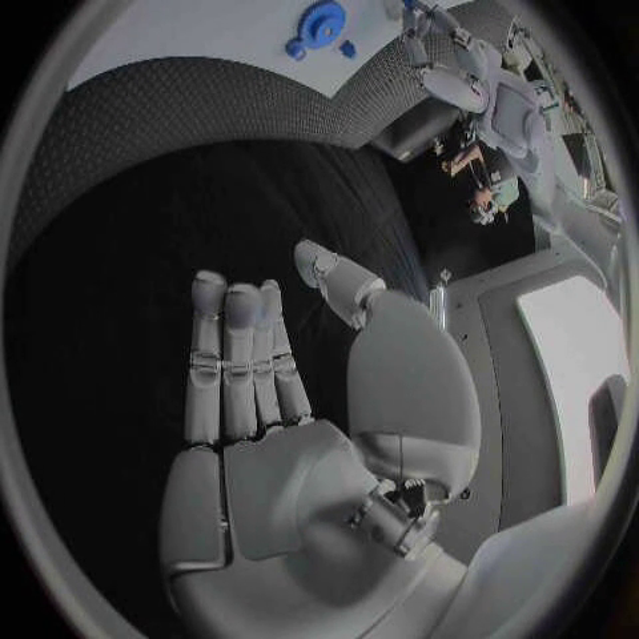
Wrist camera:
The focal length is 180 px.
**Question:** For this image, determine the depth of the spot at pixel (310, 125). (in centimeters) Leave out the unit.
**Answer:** 32

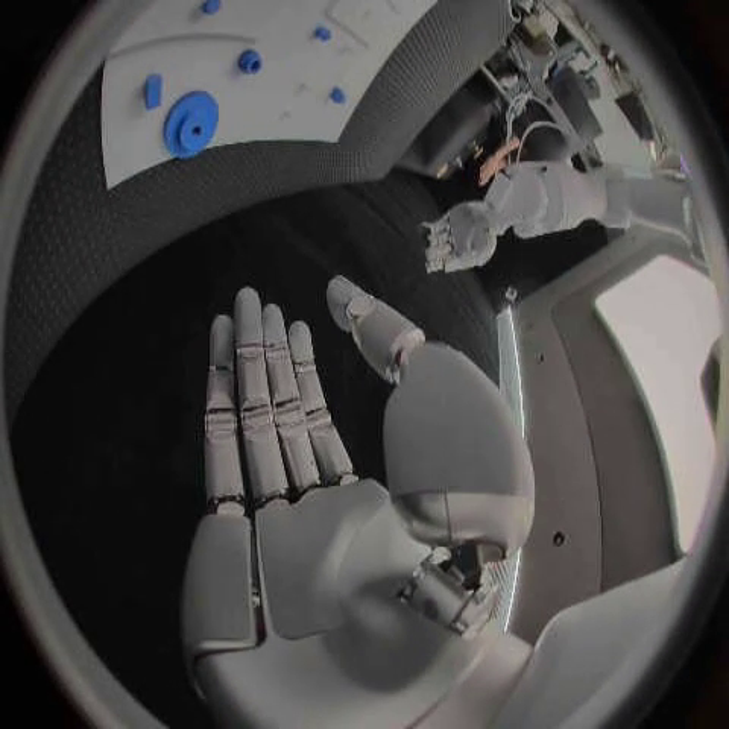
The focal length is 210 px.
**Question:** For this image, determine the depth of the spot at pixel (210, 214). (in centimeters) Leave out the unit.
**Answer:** 24

